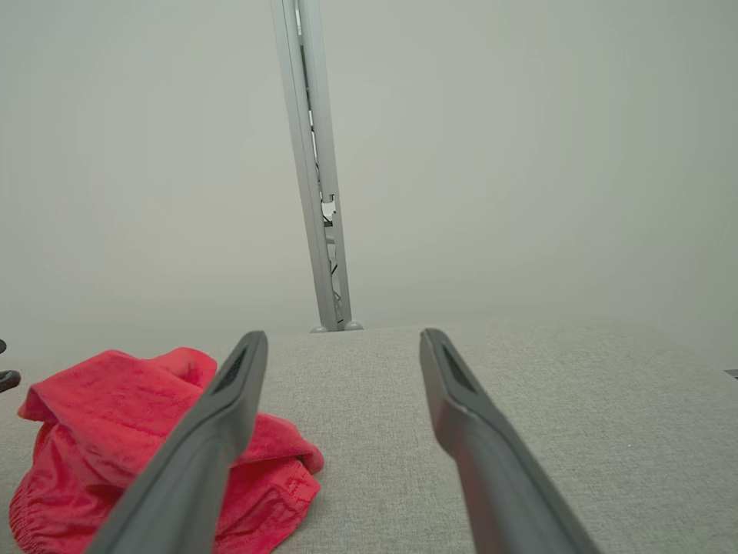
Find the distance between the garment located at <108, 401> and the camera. It's about 17.8 centimetres away.
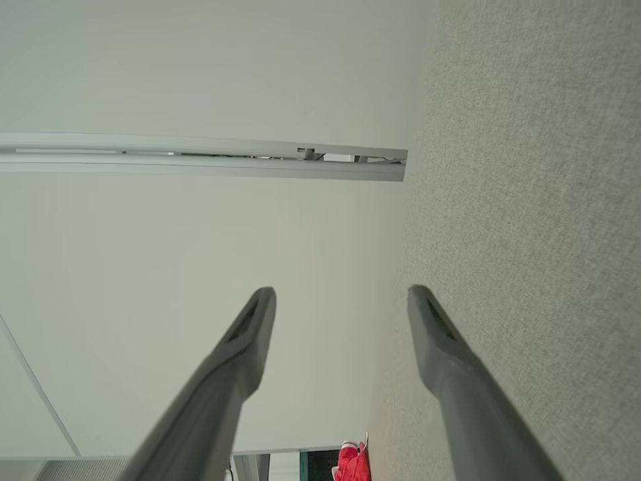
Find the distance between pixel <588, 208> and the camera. It's about 12.5 centimetres away.
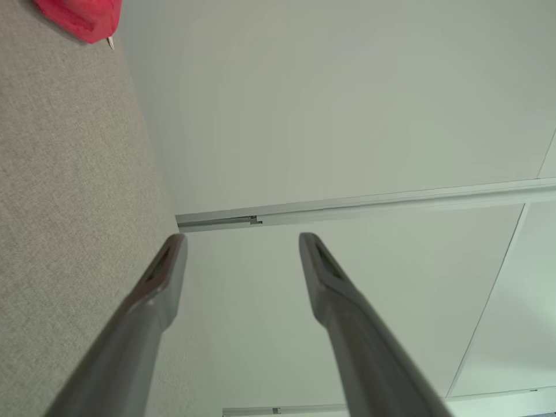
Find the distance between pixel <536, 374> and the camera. It's about 131.0 centimetres away.
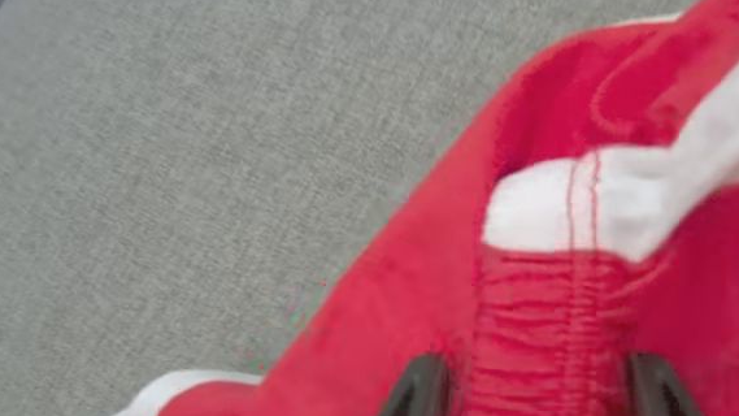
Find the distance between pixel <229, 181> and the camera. It's about 17.1 centimetres away.
